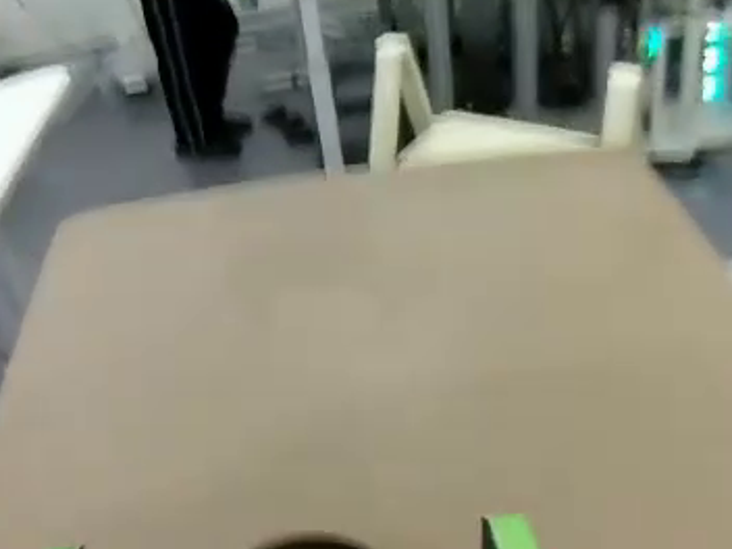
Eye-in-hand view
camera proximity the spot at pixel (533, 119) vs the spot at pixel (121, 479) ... the spot at pixel (121, 479)
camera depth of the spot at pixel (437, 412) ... 49.3 cm
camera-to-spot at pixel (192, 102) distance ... 243.9 cm
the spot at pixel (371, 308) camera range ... 58.1 cm
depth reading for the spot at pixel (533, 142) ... 122.4 cm
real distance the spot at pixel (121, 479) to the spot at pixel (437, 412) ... 21.5 cm
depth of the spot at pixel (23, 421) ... 51.5 cm
